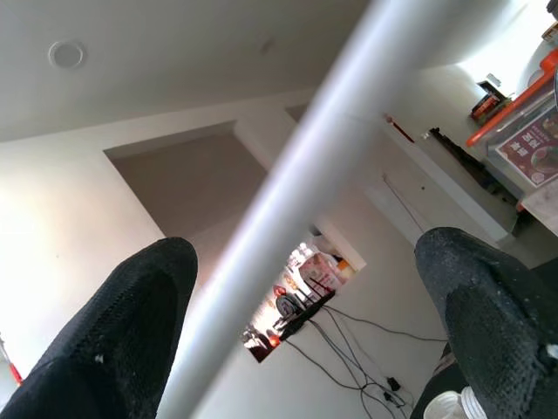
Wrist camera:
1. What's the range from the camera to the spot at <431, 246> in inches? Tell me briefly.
Roughly 3.6 inches.
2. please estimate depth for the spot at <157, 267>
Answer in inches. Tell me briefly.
Maybe 3.1 inches.
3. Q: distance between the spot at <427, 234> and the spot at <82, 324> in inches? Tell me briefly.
3.3 inches
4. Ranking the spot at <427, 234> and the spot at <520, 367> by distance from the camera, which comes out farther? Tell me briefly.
It's the spot at <427, 234>.
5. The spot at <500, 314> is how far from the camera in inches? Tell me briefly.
The depth is 2.5 inches.
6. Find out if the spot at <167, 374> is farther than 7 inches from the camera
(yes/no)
No.
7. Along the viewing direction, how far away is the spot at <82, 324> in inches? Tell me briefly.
Depth: 2.4 inches.
